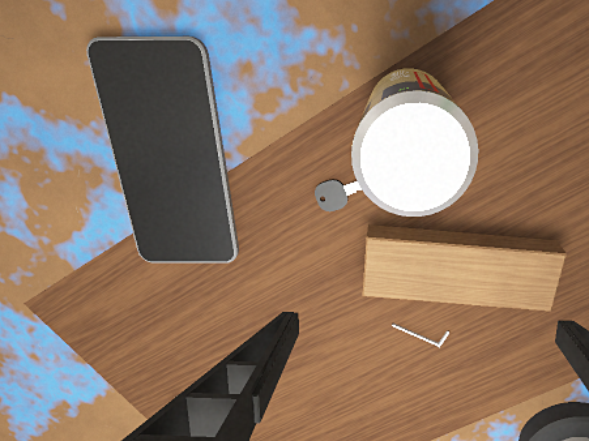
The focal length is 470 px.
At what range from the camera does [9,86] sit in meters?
0.366

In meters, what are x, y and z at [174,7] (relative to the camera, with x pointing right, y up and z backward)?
(-0.069, 0.130, -0.324)

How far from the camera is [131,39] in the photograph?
328 millimetres

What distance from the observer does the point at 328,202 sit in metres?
0.344

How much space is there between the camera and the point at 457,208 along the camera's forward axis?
0.329m

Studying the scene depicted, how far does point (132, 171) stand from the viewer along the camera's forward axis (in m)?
0.361

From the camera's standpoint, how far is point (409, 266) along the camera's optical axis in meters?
0.325

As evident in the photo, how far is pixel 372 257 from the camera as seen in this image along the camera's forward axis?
0.328 meters

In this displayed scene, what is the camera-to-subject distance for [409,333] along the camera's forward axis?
371mm

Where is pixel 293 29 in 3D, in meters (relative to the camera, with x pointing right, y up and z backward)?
(0.003, 0.119, -0.312)
